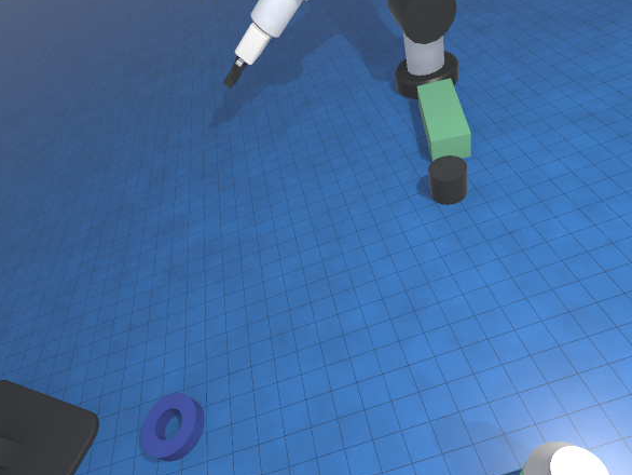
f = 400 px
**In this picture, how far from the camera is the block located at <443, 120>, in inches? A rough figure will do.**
Roughly 23 inches

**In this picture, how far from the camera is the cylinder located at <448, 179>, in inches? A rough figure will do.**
Roughly 20 inches

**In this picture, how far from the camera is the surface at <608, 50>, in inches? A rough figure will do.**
Roughly 25 inches

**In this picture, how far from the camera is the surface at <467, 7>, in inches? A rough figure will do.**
Roughly 34 inches

